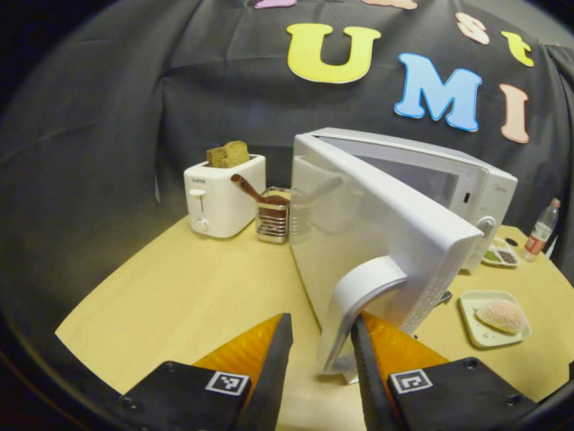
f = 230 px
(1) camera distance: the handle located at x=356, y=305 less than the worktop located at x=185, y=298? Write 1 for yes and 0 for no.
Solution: 1
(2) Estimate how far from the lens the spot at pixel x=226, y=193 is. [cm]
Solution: Approx. 47.8 centimeters
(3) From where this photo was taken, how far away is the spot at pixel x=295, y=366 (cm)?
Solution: Approx. 24.2 centimeters
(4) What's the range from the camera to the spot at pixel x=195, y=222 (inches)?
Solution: Approx. 20.3 inches
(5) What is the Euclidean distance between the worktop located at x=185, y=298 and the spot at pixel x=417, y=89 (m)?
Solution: Approx. 0.985 meters
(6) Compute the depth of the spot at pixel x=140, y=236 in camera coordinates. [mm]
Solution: Approx. 776 millimeters
